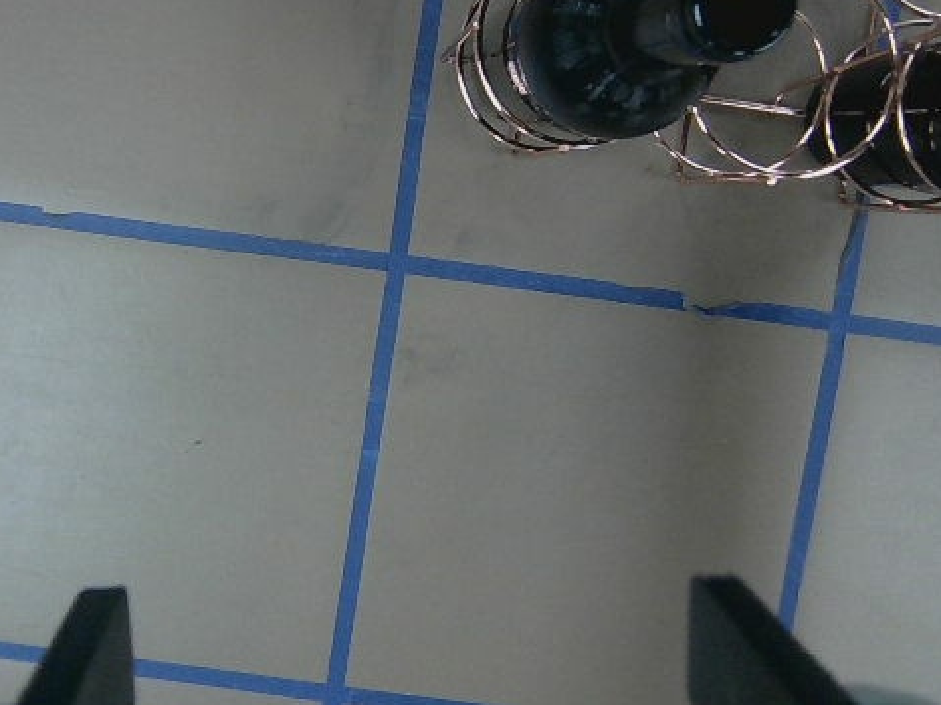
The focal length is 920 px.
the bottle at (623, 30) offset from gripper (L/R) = 0.08 m to the right.
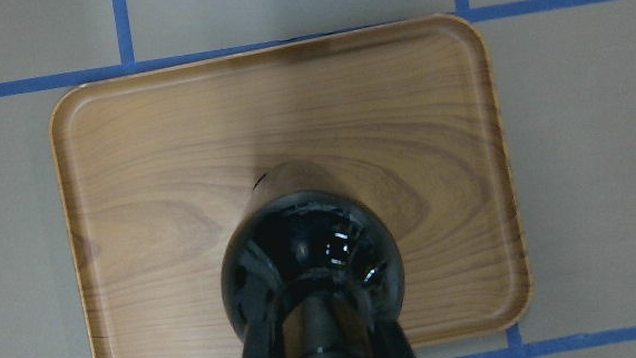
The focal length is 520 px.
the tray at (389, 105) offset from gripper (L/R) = 0.06 m to the right.
